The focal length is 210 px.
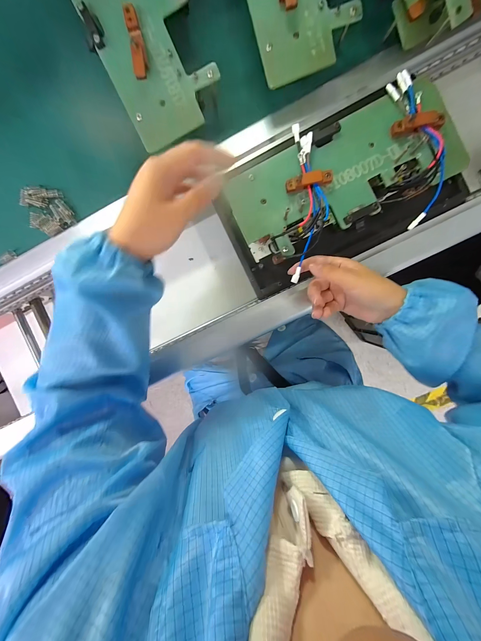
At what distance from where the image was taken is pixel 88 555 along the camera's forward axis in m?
0.151

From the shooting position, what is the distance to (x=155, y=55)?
279mm

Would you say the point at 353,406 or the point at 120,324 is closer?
the point at 120,324

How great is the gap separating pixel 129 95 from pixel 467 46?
1.623ft

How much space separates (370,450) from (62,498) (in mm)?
280

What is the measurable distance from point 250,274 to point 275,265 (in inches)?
1.67

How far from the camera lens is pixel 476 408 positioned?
249 mm

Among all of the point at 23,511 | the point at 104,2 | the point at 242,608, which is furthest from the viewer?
the point at 104,2

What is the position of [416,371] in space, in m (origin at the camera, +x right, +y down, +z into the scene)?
(0.221, 0.065, 0.270)

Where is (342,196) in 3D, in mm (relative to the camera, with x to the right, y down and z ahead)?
(138, -167, 290)

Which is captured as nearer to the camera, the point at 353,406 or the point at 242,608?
the point at 242,608

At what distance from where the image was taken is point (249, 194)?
0.985 ft

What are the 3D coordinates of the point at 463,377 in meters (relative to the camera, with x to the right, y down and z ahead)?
(0.254, 0.065, 0.245)

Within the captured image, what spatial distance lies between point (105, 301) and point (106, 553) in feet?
0.634

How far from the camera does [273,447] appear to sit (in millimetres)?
195

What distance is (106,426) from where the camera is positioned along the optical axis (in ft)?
0.782

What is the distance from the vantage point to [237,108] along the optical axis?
1.069ft

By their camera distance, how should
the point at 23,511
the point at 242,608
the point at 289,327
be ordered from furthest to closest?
the point at 289,327 → the point at 23,511 → the point at 242,608

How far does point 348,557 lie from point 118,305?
0.264m

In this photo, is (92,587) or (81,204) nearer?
(92,587)

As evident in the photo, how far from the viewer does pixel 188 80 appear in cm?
28.6

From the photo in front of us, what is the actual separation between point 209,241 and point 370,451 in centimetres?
42.8

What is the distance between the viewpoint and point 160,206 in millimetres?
196
